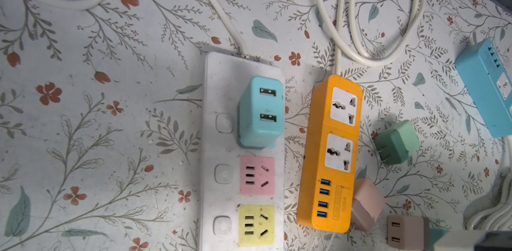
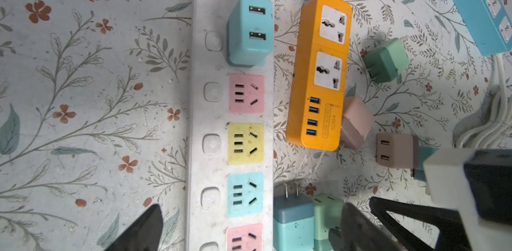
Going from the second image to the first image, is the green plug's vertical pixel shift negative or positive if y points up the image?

negative

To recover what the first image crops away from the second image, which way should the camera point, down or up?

down

